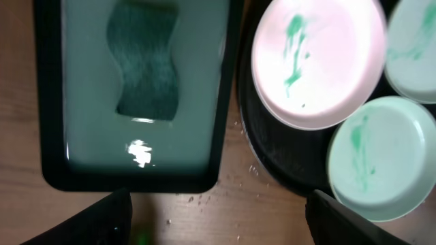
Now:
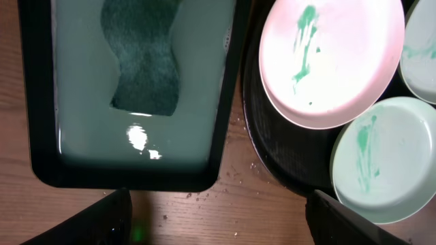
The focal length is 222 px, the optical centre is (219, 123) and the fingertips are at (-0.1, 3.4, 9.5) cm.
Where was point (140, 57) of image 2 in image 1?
[143, 66]
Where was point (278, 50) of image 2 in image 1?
[270, 56]
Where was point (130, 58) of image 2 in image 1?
[133, 67]
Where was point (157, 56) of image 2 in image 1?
[157, 65]
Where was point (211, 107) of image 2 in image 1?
[209, 111]
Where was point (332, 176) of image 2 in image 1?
[329, 176]
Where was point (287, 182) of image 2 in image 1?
[286, 183]
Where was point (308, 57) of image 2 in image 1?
[298, 62]
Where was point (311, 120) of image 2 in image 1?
[304, 122]
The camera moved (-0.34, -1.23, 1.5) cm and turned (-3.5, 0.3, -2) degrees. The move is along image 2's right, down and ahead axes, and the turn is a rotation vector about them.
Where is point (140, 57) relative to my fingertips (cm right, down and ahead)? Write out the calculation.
Match in image 1: (143, 66)
Lens distortion: small
With the camera's turn undone = (143, 66) rotated by (3.5, -0.3, 2) degrees = (143, 48)
Disparity in y = 48 − 57 = -9 px, too small to triangulate
Depth by eye ≈ 21.5 cm
Right of the camera = (x − centre x) × depth / focal length = (140 − 219) × 21.5 / 222 = -7.7 cm
Down from the camera = (y − centre y) × depth / focal length = (57 − 123) × 21.5 / 222 = -6.4 cm
From the fingertips = (right, down, depth) − fingertips = (-7.7, -6.4, 21.5) − (-0.1, 3.4, 9.5) = (-7.6, -9.8, 12.0) cm
Between the fingers? no
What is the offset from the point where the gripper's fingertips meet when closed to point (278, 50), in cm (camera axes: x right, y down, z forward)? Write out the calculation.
Match in image 1: (270, 56)
Lens distortion: small
With the camera's turn undone = (270, 56) rotated by (3.5, -0.3, 2) degrees = (272, 43)
Disparity in y = 43 − 50 = -7 px, too small to triangulate
Depth by eye ≈ 25.6 cm
Right of the camera = (x − centre x) × depth / focal length = (278 − 219) × 25.6 / 222 = 6.8 cm
Down from the camera = (y − centre y) × depth / focal length = (50 − 123) × 25.6 / 222 = -8.4 cm
From the fingertips = (right, down, depth) − fingertips = (6.8, -8.4, 25.6) − (-0.1, 3.4, 9.5) = (6.9, -11.8, 16.1) cm
Between the fingers? no
